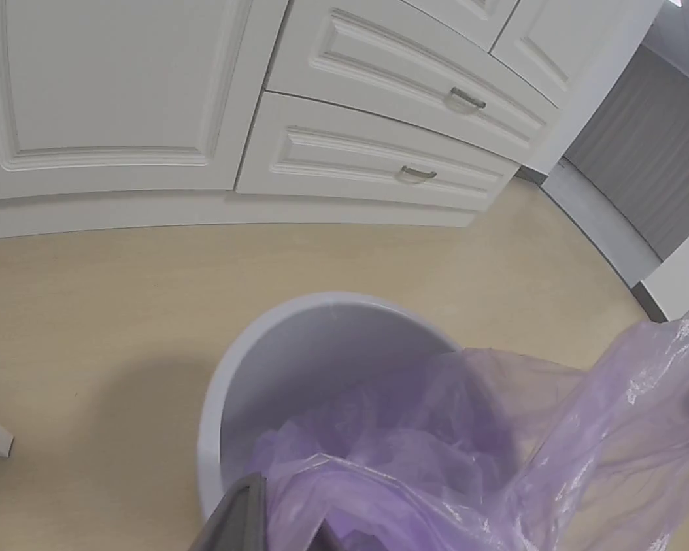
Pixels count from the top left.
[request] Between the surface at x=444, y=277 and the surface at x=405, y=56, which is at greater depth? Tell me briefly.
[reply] It's the surface at x=444, y=277.
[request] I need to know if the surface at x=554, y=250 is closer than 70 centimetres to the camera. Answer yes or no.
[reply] No.
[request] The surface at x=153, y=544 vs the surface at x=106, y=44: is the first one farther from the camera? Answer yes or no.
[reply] No.
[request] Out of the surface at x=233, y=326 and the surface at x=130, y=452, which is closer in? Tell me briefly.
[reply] The surface at x=130, y=452, by the look of it.
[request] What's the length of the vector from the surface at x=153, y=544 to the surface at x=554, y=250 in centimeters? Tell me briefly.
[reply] Somewhere around 174.7 centimetres.
